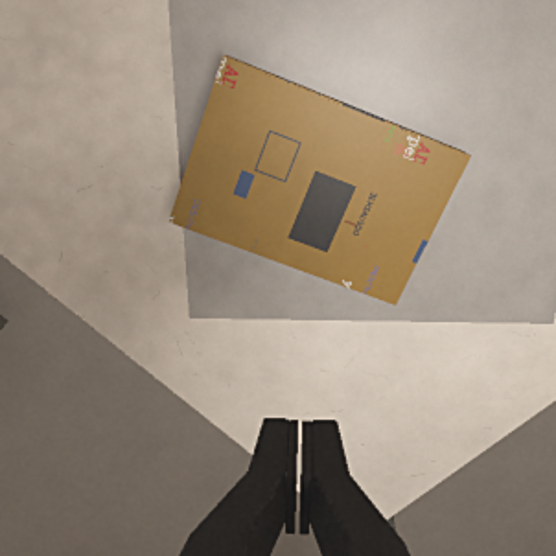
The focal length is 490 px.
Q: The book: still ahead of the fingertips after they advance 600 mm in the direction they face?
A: nope
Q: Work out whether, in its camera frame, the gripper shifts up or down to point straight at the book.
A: up
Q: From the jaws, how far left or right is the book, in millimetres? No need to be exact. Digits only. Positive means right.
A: 5
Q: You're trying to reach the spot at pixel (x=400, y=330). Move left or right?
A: right
